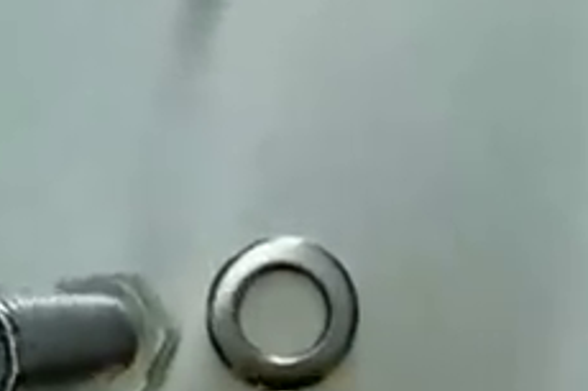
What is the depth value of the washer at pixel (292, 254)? It's about 134 mm away.
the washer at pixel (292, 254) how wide I'd estimate 37 mm.
